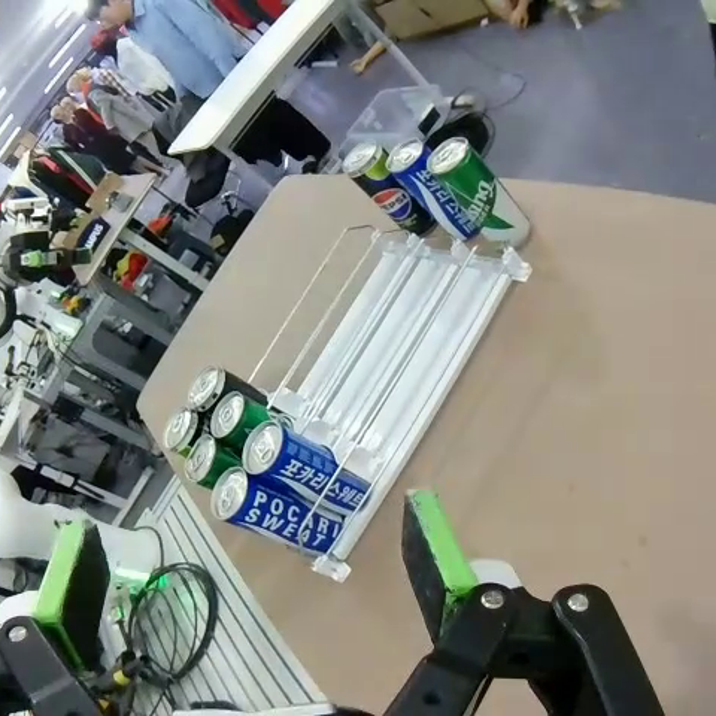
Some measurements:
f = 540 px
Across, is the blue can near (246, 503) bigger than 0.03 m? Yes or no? Yes
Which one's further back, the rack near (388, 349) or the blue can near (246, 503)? The more distant is the rack.
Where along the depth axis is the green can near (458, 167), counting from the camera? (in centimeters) Its depth is about 49.3 cm.
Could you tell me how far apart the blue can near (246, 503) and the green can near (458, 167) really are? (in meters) About 0.379 m, straight-line.
